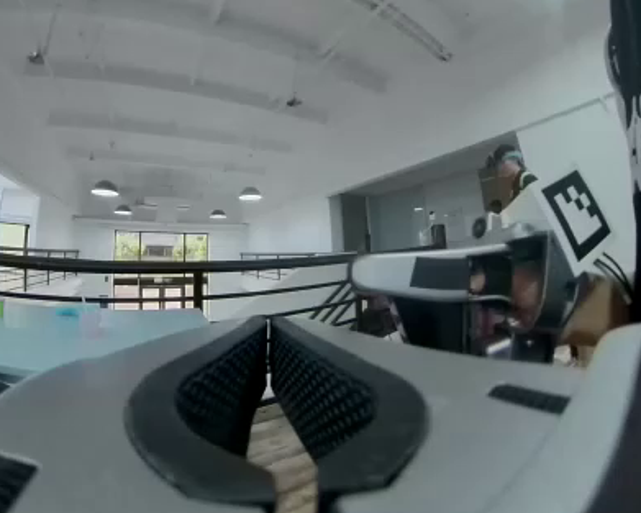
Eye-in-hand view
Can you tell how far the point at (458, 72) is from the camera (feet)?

9.4 feet

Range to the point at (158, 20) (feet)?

5.1 feet

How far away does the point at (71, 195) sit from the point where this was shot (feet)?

15.3 feet

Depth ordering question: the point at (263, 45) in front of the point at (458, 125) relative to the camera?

yep

